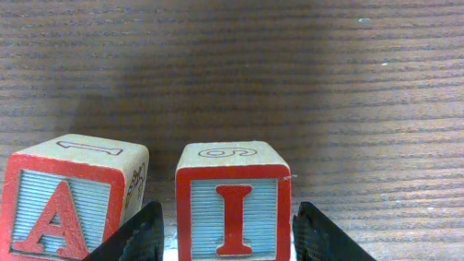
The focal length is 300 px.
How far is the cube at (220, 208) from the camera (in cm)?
7.8
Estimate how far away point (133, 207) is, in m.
0.09
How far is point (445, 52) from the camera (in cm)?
10.8
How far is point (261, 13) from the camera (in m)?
0.10
